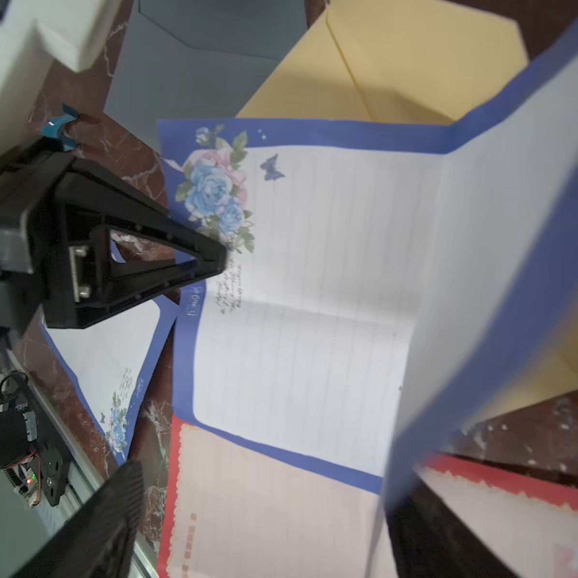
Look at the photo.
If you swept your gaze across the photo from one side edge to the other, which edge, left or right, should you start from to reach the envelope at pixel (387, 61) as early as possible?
right
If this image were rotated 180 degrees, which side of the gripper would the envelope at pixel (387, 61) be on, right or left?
left
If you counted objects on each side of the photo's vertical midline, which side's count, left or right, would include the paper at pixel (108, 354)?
left
